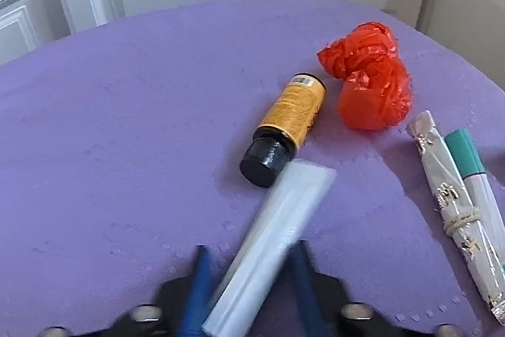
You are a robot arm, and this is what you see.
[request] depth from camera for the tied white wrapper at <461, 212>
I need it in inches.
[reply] 4.7 in
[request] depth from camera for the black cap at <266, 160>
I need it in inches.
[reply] 5.4 in
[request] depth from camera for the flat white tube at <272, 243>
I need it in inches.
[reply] 4.7 in
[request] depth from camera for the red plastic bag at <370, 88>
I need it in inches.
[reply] 5.8 in
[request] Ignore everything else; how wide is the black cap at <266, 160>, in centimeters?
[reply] 1.8 cm
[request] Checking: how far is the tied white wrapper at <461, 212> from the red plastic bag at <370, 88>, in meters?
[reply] 0.077 m
